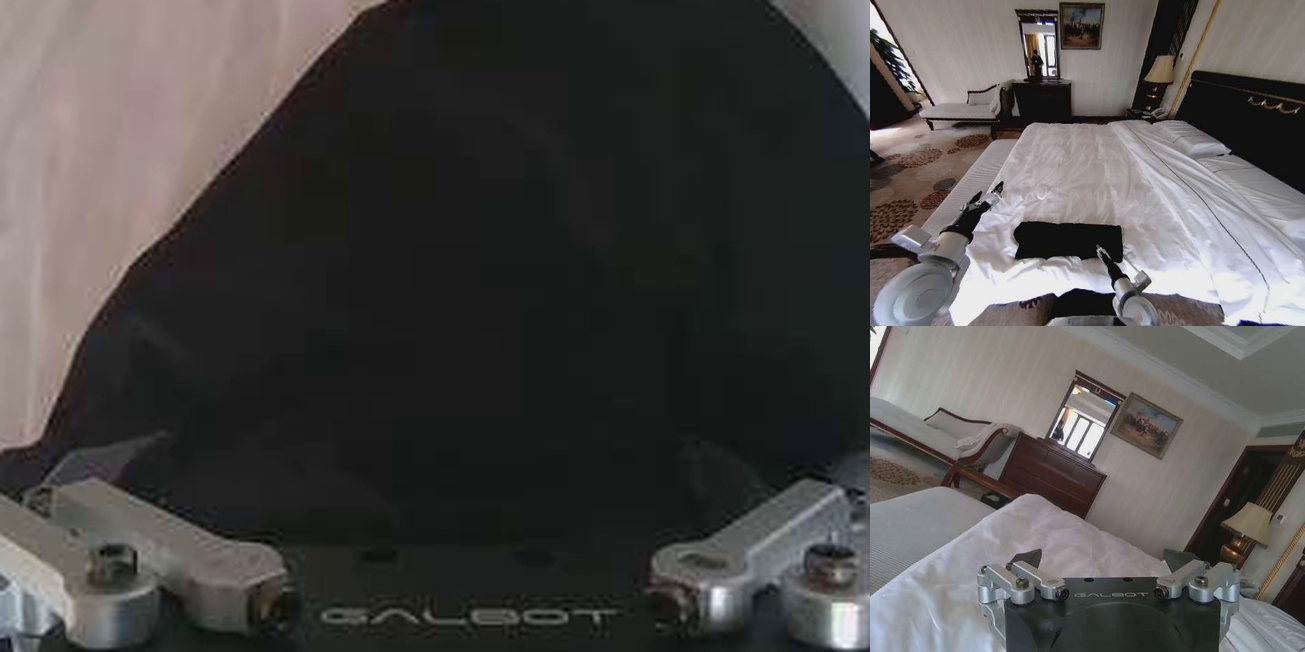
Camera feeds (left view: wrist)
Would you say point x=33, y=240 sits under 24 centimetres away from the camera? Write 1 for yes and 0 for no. 0
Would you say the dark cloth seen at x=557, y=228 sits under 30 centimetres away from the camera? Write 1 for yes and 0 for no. 1
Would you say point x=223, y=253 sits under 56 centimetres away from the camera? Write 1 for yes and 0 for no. 1
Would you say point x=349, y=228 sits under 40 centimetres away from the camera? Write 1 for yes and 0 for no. 1
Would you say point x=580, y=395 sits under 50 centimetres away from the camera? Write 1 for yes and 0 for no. 1
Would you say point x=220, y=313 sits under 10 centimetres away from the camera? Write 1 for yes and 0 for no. 0
